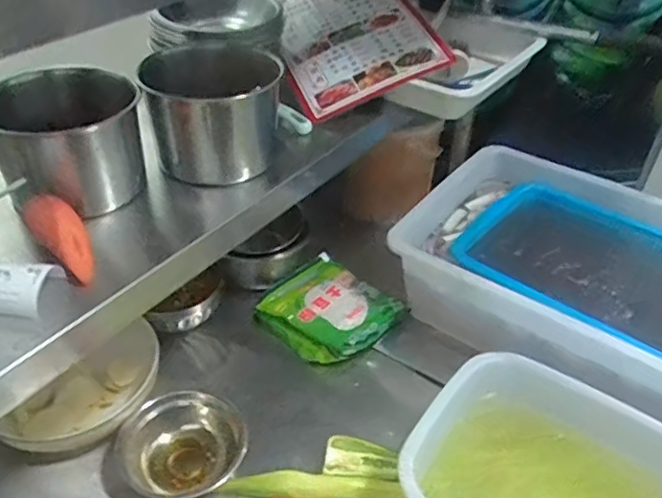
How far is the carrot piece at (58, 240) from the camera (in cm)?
56.3
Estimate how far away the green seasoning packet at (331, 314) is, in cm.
96.8
